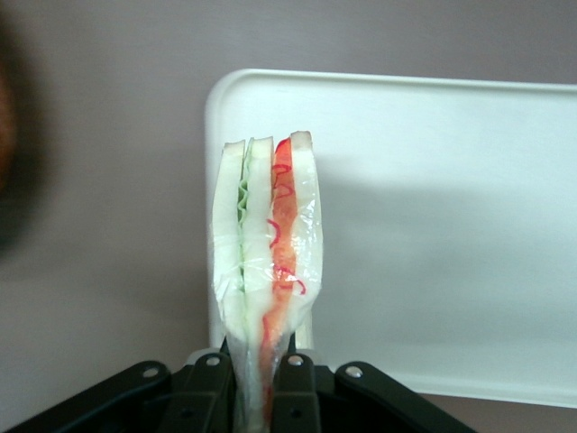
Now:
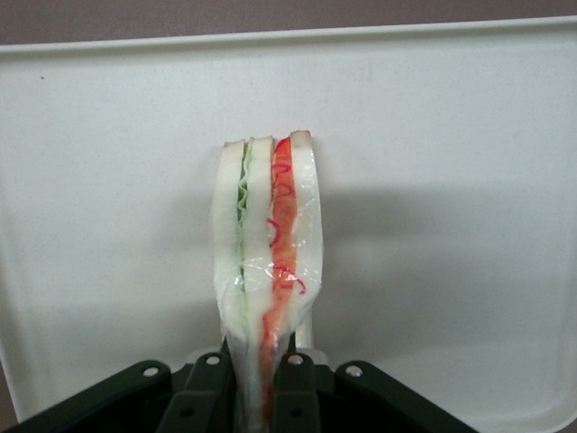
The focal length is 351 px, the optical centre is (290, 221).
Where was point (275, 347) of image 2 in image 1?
moved
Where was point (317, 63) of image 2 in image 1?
[487, 103]
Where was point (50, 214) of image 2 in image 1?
hidden
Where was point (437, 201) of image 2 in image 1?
[556, 217]
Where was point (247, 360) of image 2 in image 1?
moved
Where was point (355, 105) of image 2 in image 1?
[509, 137]
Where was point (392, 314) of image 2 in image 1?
[499, 296]
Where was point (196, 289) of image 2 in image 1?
[357, 255]
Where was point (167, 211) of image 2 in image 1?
[349, 196]
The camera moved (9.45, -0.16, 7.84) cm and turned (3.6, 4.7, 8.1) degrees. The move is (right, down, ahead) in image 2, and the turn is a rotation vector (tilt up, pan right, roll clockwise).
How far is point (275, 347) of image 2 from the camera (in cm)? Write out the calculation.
In image 1: it moved, so can't triangulate
Estimated depth ≈ 12.2 cm
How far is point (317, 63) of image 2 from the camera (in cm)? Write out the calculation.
In image 1: (487, 103)
Lens distortion: small
Corrected for the turn = (487, 103) rotated by (-3.6, -4.7, -8.1) degrees = (432, 108)
Parallax in x = 432 - 317 = 115 px
Pixels from centre = 432 - 290 = 142 px
Depth = (focal length * move right - pixels from centre * move ahead) / parallax = (351 * 9.45 - 142 * 7.84) / 115 = (3316.95 - 1113.28) / 115 = 2203.67 / 115 = 19.2 cm
